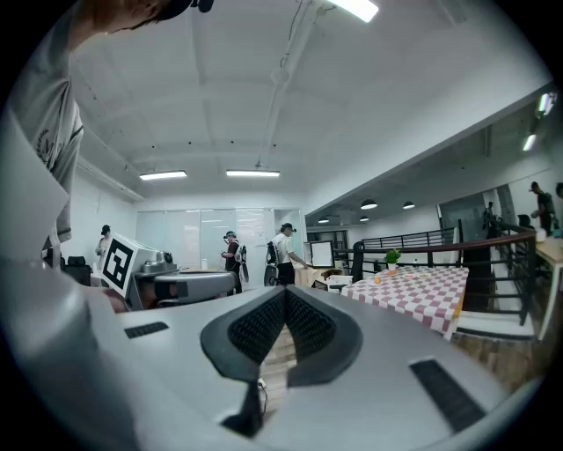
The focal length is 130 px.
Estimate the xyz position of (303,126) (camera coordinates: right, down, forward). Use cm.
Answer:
(41.3, -220.4, 264.2)

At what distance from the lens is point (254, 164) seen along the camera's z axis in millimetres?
3805

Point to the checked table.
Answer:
(421, 292)

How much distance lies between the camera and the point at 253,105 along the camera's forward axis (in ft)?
6.53

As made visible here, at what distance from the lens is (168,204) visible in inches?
130.44

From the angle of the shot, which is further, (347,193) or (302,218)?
(302,218)

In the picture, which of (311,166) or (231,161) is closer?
(231,161)

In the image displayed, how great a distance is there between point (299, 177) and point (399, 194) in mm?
5409

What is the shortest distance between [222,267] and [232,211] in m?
1.65

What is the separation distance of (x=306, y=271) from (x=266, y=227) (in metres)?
2.18

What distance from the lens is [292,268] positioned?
2379 millimetres

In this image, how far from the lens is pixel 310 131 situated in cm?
280.8

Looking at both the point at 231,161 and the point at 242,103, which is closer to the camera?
the point at 242,103

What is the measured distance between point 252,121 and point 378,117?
2.42m

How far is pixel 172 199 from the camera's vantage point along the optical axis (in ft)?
11.07

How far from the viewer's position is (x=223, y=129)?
242.6cm

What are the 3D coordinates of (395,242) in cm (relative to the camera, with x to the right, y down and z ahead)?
(632.4, 116.3, 626.4)

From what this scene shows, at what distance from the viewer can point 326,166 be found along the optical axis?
3.21 metres
